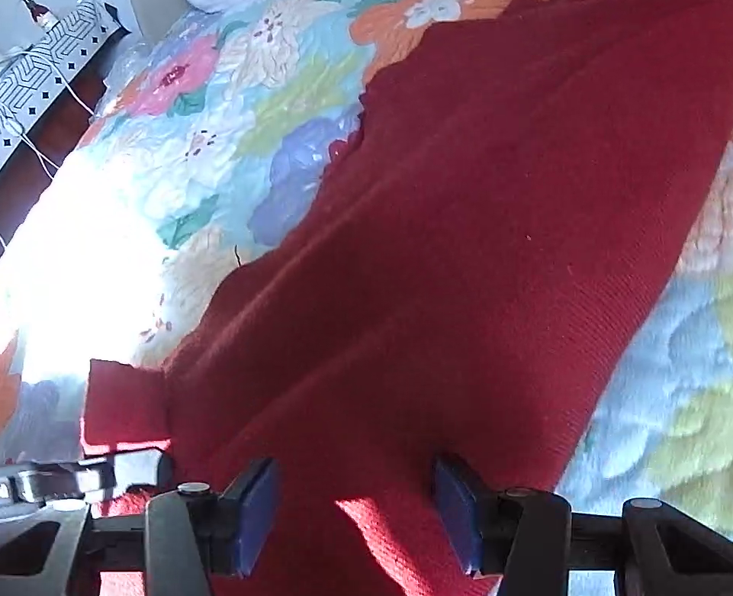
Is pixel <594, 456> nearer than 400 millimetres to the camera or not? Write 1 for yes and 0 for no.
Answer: 1
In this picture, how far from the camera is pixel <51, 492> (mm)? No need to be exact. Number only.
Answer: 180
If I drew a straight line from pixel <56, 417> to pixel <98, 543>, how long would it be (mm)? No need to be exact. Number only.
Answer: 331
